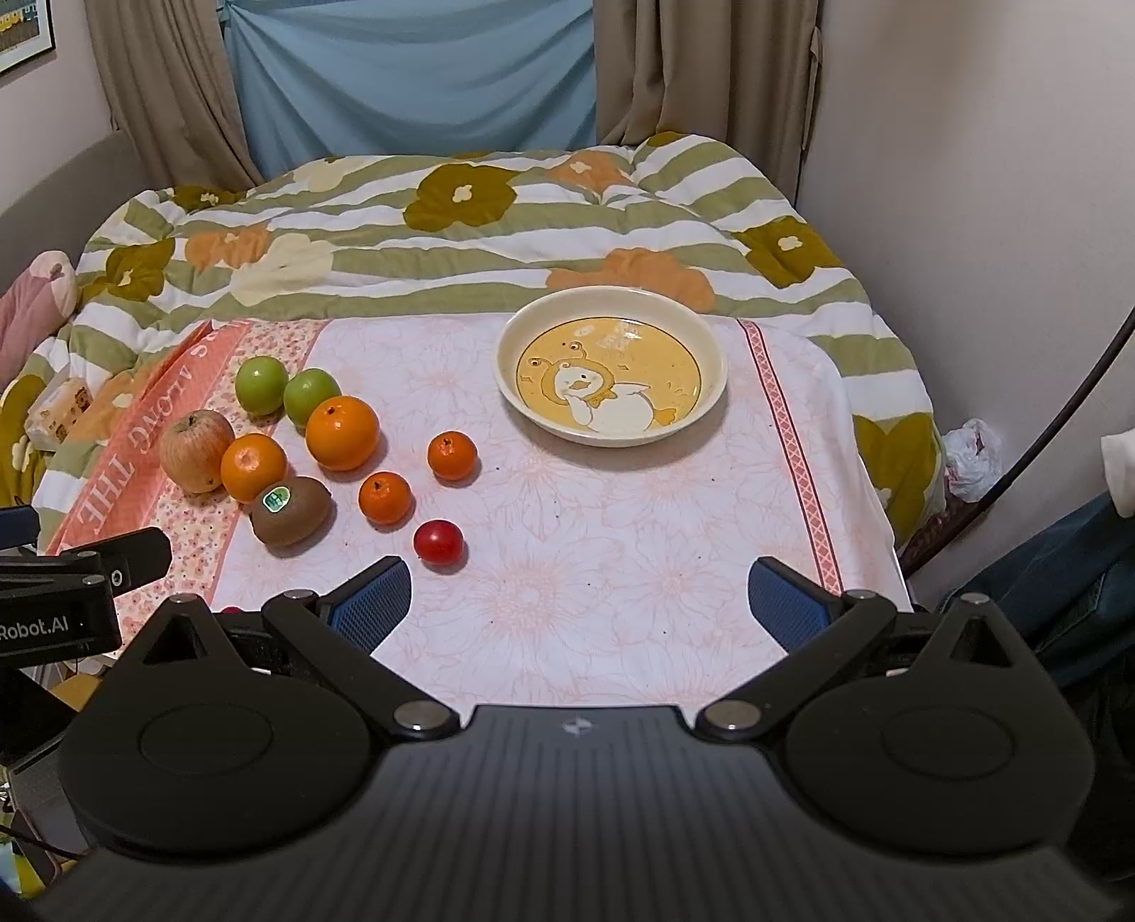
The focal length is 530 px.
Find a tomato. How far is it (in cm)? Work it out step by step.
Location: (438, 542)
Edge pixels: (438, 520), (438, 566)
Span in pixels = 566 - 520 = 46 px
Actual span ≈ 3.1 cm
Distance from the camera = focal length × actual span / span in pixels = 530 × 3.1 / 46 = 35.7 cm
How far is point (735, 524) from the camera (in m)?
0.372
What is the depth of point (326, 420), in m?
0.375
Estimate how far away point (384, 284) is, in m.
0.897
